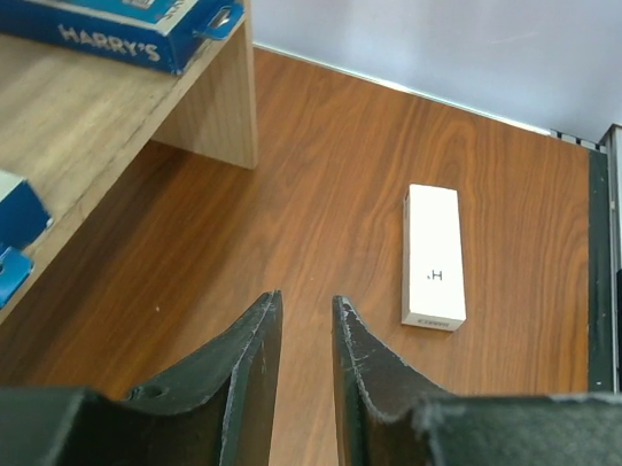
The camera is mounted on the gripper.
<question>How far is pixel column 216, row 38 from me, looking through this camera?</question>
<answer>0.33 m</answer>
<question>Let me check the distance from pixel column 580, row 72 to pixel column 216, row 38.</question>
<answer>0.54 m</answer>
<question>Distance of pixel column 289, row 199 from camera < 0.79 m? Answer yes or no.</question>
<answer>Yes</answer>
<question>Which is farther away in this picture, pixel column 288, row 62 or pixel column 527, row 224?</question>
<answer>Pixel column 288, row 62</answer>
